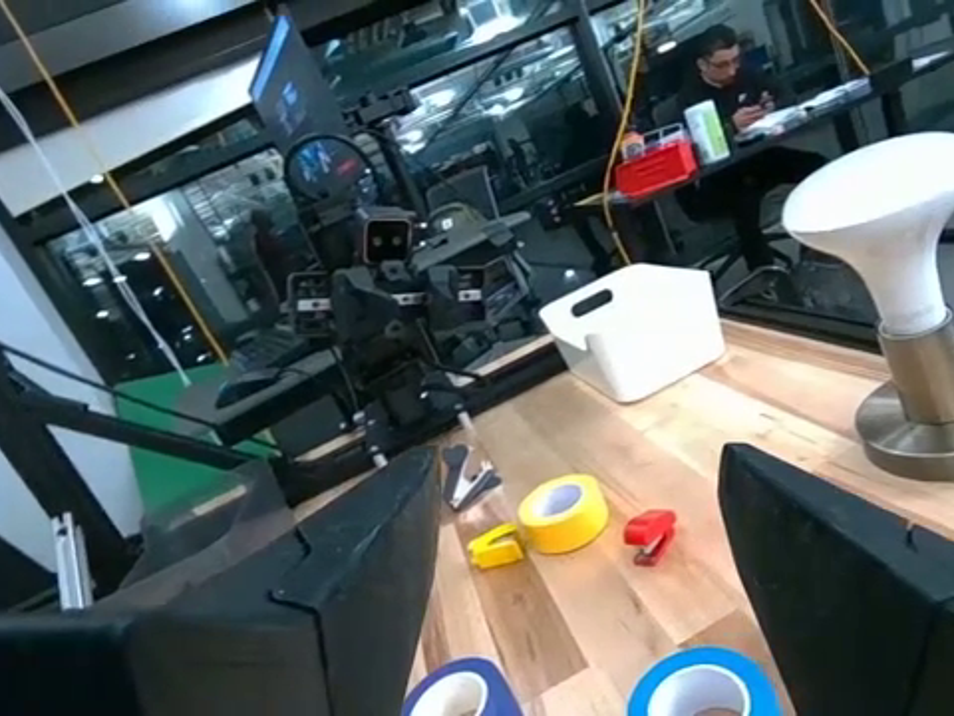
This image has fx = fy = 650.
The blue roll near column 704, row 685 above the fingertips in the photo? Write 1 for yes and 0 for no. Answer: 0
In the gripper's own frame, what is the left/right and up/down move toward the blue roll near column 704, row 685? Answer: 65 mm to the right and 173 mm down
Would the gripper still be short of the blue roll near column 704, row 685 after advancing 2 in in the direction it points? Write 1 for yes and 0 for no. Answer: 1
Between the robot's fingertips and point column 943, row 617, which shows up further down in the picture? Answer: point column 943, row 617
